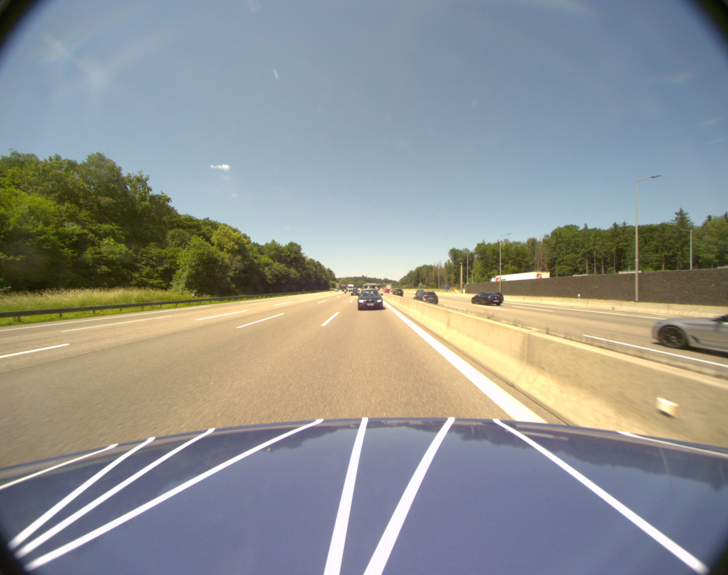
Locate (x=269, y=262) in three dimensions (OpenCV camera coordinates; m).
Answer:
(-24.61, -7.05, 65.44)

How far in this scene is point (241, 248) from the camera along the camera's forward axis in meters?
50.4

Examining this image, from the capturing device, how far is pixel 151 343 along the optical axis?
334 inches

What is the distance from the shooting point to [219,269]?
39.8 metres

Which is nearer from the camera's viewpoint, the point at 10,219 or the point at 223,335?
the point at 223,335

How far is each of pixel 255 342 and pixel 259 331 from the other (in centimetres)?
199

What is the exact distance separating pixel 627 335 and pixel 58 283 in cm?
4628

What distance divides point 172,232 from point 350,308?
67671 millimetres

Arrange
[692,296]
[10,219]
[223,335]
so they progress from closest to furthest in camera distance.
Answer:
[223,335] < [692,296] < [10,219]

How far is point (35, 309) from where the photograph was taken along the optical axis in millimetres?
17800

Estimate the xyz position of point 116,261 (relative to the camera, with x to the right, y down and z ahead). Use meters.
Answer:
(-34.08, -3.98, 35.03)

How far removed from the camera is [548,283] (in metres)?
37.8

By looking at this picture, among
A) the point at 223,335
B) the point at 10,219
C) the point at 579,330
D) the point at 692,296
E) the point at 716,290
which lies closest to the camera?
the point at 223,335

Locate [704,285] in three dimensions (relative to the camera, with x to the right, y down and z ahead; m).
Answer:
(27.03, -0.42, 20.39)

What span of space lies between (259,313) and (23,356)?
10973 mm

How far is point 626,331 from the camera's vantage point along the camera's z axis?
11.5 m

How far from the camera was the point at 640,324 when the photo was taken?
13982 millimetres

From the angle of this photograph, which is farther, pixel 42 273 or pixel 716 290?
pixel 42 273

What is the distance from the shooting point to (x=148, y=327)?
1257 cm

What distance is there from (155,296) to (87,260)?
10.6 m

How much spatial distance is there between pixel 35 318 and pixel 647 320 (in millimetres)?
39634

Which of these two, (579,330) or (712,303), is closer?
(579,330)

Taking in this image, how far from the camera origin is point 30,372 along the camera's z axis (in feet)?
18.4
